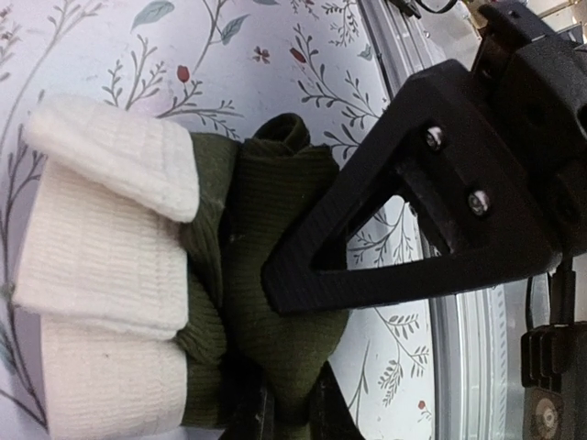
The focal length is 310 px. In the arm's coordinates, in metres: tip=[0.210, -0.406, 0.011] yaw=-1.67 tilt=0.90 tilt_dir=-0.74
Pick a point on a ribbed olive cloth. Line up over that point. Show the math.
Ribbed olive cloth: at (282, 176)
Spot straight below the gripper: (291, 373)
Offset right in the image ~ -0.015 m
Offset up in the image ~ 0.060 m
Image right, in the arm's axes = (cos(yaw), sin(yaw)) = (cos(-1.67), sin(-1.67)) = (-0.099, -0.995)
Image up, in the arm's axes = (-sin(yaw), cos(yaw)) = (0.995, -0.099)
Move = offset right * image right + offset up * image up = -0.015 * (-0.099, -0.995) + 0.060 * (0.995, -0.099) = (0.061, 0.009) m
New position = tip + move = (0.210, -0.406) + (0.061, 0.009) = (0.271, -0.397) m
Length of the move = sqrt(0.061**2 + 0.009**2) = 0.062 m
Lined up before the move (within 0.02 m)? 0.062 >= 0.02, so no
